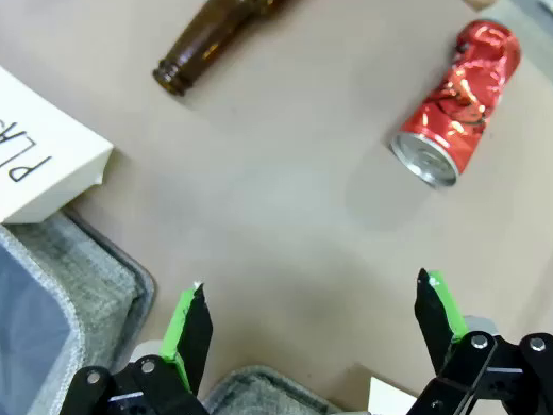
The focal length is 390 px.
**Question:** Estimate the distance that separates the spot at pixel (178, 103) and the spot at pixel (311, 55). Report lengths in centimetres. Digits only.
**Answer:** 10.0

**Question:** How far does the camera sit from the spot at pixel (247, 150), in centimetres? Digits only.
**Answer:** 25.4

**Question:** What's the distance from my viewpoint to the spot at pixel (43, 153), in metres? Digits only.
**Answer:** 0.184

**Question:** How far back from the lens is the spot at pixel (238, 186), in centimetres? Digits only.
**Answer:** 25.2

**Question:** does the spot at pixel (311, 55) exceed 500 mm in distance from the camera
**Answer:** Nope

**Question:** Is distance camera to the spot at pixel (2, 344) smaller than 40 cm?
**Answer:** Yep

